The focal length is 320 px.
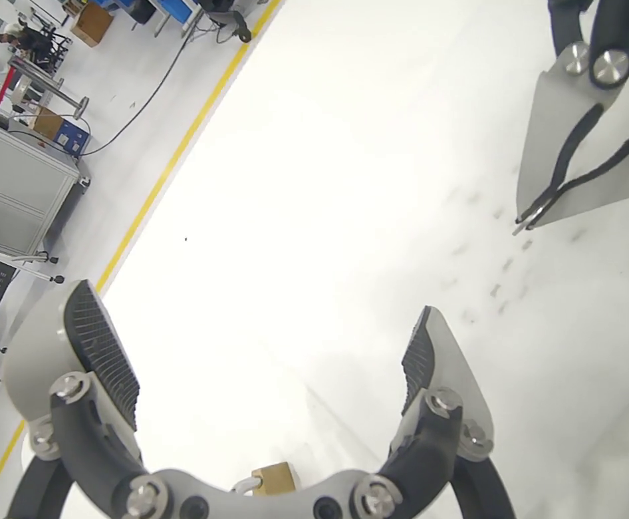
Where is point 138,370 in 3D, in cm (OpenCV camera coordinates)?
(-18.8, 11.9, 30.8)

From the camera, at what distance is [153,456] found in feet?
0.84

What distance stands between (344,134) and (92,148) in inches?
139.89

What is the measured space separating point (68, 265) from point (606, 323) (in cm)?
304.6

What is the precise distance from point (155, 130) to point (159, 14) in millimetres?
1893

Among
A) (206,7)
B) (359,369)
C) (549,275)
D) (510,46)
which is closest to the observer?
(549,275)

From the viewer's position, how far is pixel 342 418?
20.2 cm

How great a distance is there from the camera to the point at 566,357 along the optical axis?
0.17m

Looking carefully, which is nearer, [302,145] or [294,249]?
[294,249]

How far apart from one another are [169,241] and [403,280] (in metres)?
0.28

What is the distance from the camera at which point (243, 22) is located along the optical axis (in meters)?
1.82

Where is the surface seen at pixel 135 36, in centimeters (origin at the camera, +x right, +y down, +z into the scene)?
(-196.8, -249.1, 340.0)

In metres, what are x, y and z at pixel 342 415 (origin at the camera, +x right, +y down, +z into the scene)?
(0.019, 0.101, 0.202)

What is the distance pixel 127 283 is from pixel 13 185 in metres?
3.00

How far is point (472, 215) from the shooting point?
8.38 inches

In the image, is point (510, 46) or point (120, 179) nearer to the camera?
point (510, 46)

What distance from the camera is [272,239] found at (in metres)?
0.28

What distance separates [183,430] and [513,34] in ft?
1.32

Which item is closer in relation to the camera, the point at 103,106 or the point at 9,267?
the point at 9,267

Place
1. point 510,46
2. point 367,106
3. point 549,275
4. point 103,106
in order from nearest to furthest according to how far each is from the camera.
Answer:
point 549,275
point 510,46
point 367,106
point 103,106

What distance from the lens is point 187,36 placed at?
2.50m

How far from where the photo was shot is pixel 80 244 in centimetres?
231.2

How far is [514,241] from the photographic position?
0.643ft
